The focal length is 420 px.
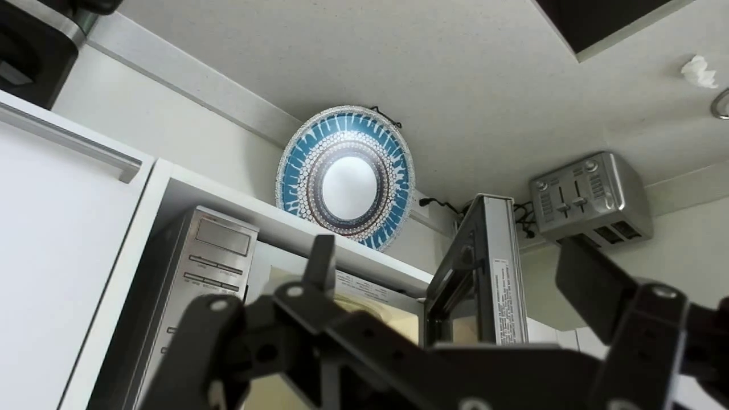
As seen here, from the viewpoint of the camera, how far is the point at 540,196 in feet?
4.23

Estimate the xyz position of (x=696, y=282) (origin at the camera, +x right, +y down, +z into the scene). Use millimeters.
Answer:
(894, 206, 1138)

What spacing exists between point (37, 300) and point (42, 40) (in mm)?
368

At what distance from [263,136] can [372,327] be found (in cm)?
103.0

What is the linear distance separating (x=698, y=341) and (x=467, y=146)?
1.13m

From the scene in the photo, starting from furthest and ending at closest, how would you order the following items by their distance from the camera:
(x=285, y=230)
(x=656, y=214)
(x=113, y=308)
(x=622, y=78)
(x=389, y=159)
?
(x=656, y=214) → (x=389, y=159) → (x=622, y=78) → (x=285, y=230) → (x=113, y=308)

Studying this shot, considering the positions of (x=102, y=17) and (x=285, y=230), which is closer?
(x=285, y=230)

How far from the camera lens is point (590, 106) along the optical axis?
1.04m

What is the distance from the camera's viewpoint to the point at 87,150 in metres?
0.44

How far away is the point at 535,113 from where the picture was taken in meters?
1.07

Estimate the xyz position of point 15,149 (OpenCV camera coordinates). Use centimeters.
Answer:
(-34.0, -5.5, 40.5)

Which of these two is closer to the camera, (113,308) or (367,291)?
(113,308)

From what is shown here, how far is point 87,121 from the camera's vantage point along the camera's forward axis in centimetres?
78.9

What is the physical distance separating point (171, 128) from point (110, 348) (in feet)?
1.75

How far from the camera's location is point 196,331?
98mm

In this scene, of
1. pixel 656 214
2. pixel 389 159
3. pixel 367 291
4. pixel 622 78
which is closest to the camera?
pixel 367 291

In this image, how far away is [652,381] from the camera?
7.7 centimetres

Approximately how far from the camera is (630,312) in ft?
0.33

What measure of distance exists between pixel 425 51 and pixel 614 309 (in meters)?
0.89

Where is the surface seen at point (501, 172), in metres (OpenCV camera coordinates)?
(0.420, -0.107, 1.307)

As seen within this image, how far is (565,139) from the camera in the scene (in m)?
1.15

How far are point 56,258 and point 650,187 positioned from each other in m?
1.49

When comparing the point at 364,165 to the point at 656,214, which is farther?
the point at 656,214
